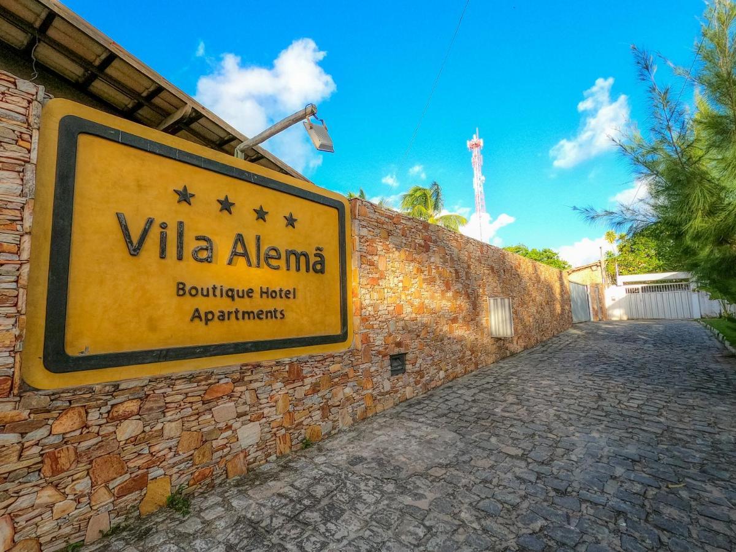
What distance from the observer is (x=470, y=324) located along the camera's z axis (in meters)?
8.08

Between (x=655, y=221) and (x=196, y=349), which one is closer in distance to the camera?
(x=196, y=349)

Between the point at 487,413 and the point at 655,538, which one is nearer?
the point at 655,538

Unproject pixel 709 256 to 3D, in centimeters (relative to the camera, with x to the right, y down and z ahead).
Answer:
(567, -32, 501)

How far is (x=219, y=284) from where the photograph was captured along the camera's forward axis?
11.2 ft

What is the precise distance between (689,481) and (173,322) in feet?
17.6

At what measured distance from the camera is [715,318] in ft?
42.5

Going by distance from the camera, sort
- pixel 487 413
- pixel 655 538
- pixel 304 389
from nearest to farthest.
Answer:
pixel 655 538 < pixel 304 389 < pixel 487 413

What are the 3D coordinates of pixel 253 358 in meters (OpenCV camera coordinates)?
(-1.39, 0.99, 3.63)

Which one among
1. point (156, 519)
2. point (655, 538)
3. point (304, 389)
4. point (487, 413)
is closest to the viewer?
point (655, 538)

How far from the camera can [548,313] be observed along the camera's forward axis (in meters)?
13.3

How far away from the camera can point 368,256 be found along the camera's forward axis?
5.39 meters

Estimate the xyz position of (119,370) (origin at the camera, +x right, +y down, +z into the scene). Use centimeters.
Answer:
(-224, 85, 272)

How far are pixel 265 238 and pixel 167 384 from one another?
1.92 meters

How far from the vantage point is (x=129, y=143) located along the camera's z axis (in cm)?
293

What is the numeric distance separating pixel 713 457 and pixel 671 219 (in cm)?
363

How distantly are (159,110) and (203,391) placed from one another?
3.79 meters

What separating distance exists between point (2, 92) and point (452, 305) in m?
7.43

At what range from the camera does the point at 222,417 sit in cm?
335

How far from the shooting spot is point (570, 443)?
3816 millimetres

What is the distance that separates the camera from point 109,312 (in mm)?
2717

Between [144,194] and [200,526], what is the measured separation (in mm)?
3091
